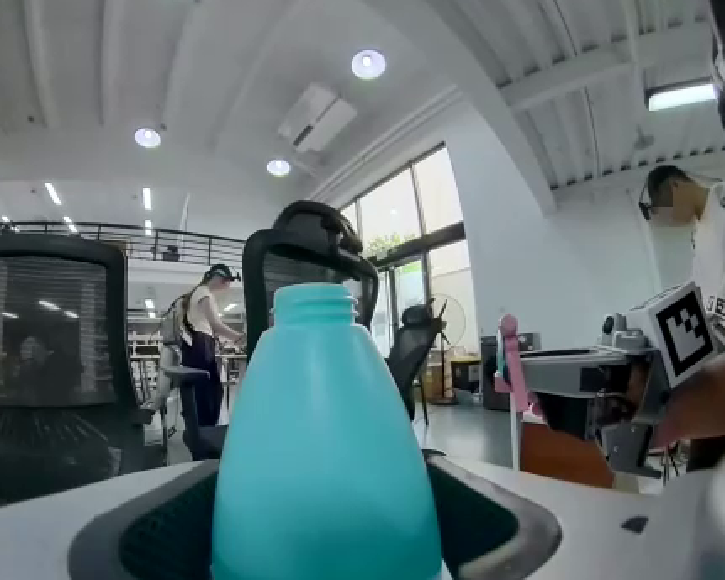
<question>What is the depth value of the bottle at 327,532, in feet?</question>
<answer>0.2 ft</answer>
<question>What distance is the spot at pixel 217,254 from the camera at, in feet?</question>
<answer>17.0 ft</answer>
<question>How far away does the spot at pixel 224,116 sit from the point where this was shot, in feet?</question>
<answer>13.3 ft</answer>
<question>Depth to the spot at pixel 264,190, please. Report lengths in feet.</question>
<answer>19.3 ft</answer>
<question>I'd like to know the distance between the spot at pixel 515,284 and the spot at pixel 290,400. Report lengths in feet.</question>
<answer>12.6 ft</answer>
<question>How far away does the spot at pixel 515,284 sit from the point where this was shot, in feet?</question>
<answer>10.8 ft</answer>
